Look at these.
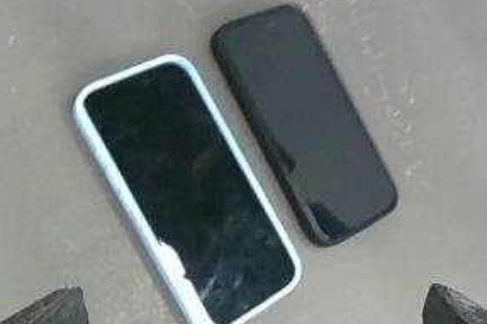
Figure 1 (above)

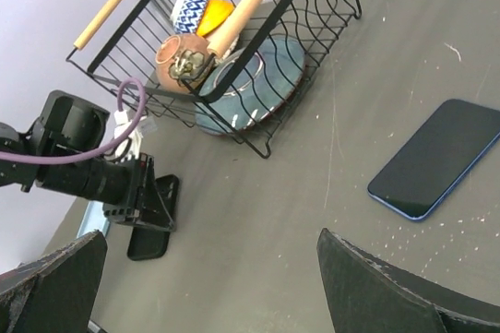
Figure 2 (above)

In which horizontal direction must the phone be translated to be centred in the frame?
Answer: left
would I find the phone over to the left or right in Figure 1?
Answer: left
